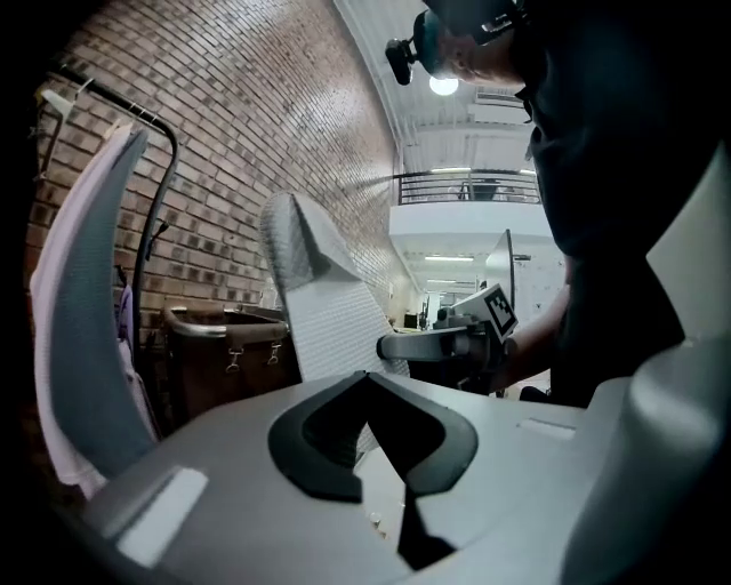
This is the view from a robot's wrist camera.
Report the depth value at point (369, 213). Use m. approx. 2.079 m
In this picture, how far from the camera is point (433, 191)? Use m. approx. 2.939 m
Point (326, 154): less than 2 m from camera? yep
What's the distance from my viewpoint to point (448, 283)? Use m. approx. 5.130 m
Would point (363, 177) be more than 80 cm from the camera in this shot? yep
